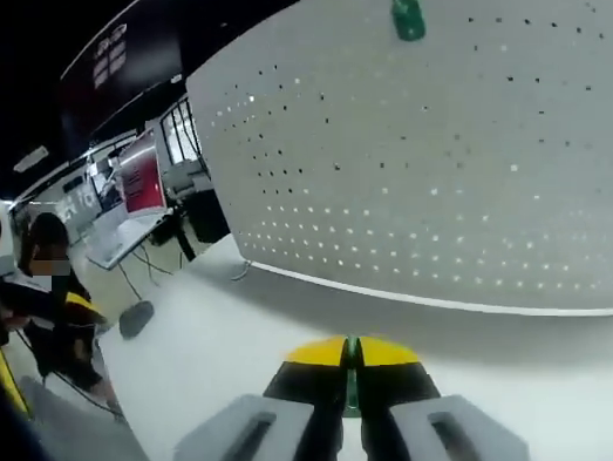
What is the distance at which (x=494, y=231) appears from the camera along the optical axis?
188mm

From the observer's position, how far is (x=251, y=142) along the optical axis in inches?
12.53

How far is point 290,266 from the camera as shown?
1.350 feet

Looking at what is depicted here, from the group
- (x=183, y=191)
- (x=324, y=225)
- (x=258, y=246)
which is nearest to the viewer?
(x=324, y=225)

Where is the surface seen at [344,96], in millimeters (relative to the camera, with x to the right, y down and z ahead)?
(32, -129, 213)

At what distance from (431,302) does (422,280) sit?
40 mm

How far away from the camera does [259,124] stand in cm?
29.4

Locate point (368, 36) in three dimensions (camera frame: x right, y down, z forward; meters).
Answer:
(0.047, -0.172, 0.166)

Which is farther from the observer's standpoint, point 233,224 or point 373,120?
point 233,224

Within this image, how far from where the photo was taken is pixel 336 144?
24.6cm

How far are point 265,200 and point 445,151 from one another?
254 mm

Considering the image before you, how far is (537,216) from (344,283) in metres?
0.268

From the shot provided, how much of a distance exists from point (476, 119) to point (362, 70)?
0.110 m

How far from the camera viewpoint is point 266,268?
1.538ft

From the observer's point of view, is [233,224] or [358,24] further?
[233,224]

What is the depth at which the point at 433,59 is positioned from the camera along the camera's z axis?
14.7 cm

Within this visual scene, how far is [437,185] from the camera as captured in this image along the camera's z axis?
0.204 m

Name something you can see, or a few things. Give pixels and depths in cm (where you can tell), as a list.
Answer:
- seated person (49, 241)
- mounted hook (408, 18): 13.7 cm
- pegboard (462, 144): 17.1 cm
